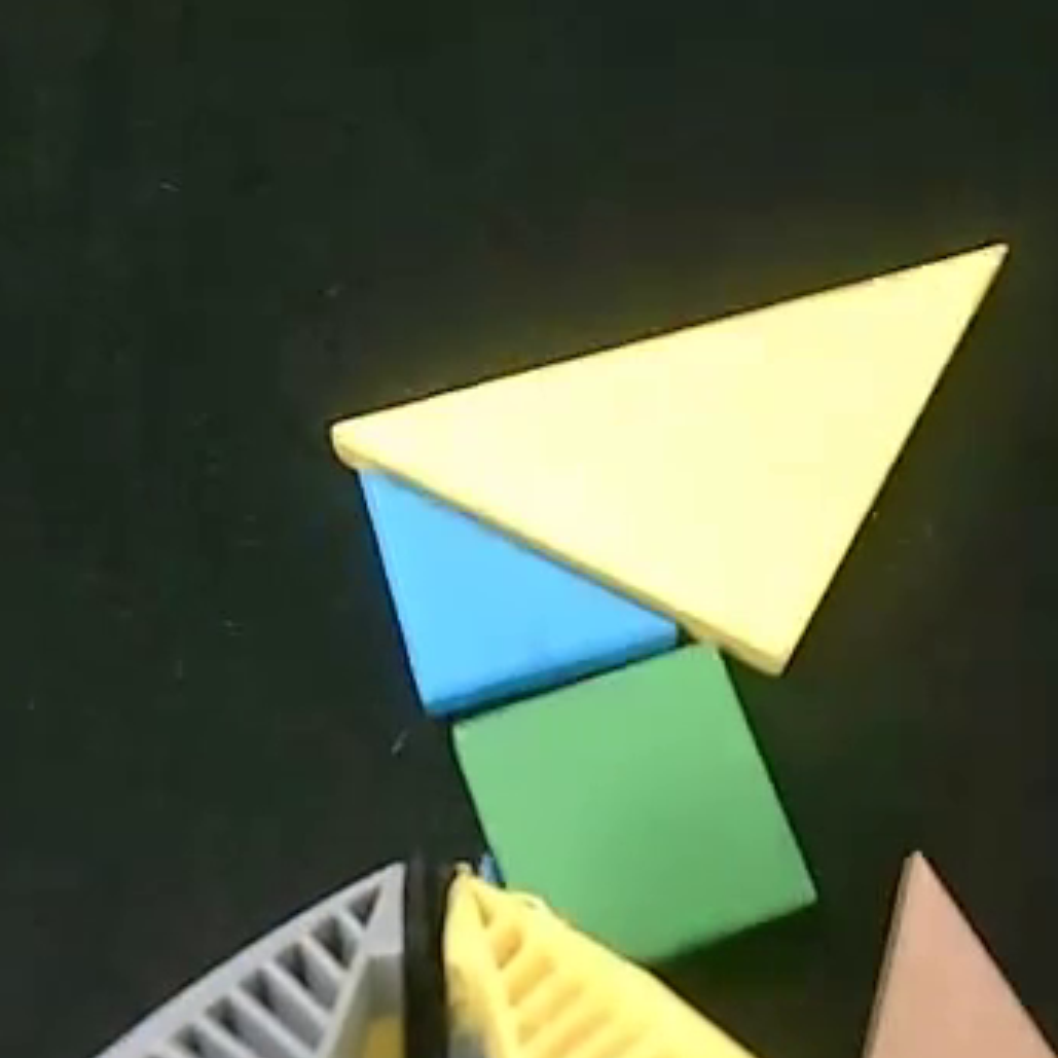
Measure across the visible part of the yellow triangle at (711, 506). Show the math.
Physical size ≈ 4.7 cm
Edge pixels: (666, 337), (754, 664)
Size in pixels = √((754 - 666)² + (664 - 337)²) = 339 px
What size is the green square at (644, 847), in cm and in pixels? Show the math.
Physical size ≈ 3.5 cm
Edge pixels: (582, 681), (684, 952)
Size in pixels = √((684 - 582)² + (952 - 681)²) = 290 px
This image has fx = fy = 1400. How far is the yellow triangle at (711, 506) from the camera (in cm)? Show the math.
Distance = focal length × physical size / size in pixels = 1400 × 4.7 / 339 = 19.4 cm
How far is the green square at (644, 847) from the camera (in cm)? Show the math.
Distance = focal length × physical size / size in pixels = 1400 × 3.5 / 290 = 16.9 cm
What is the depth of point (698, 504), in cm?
18.4
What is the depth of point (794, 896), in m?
0.17
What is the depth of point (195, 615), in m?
0.19
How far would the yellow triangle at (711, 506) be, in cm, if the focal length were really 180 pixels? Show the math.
Distance = focal length × physical size / size in pixels = 180 × 4.7 / 339 = 2.5 cm
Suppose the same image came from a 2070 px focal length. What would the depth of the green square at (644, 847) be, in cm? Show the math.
Distance = focal length × physical size / size in pixels = 2070 × 3.5 / 290 = 25.0 cm
